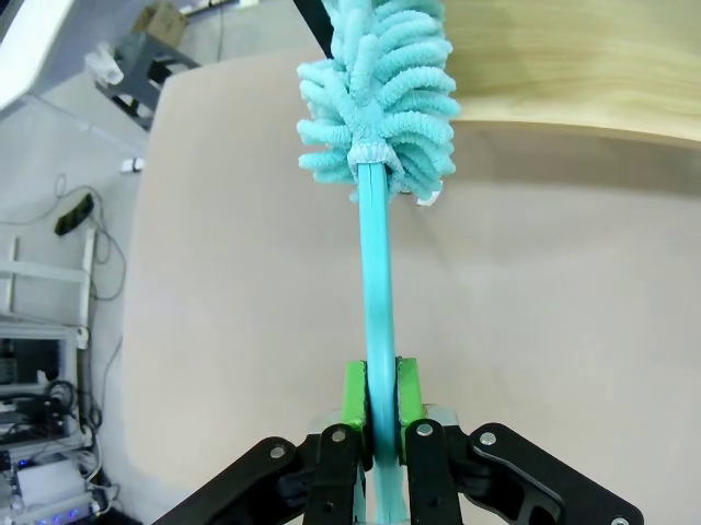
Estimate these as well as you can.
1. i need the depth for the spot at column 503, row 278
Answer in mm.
Its depth is about 377 millimetres.
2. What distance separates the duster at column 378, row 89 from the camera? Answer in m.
About 0.135 metres.
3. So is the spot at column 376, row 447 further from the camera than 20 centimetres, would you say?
No
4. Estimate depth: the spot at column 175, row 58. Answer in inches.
Around 59.1 inches.
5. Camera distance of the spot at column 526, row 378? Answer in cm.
Approximately 35.9 centimetres.
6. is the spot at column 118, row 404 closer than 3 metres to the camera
Yes
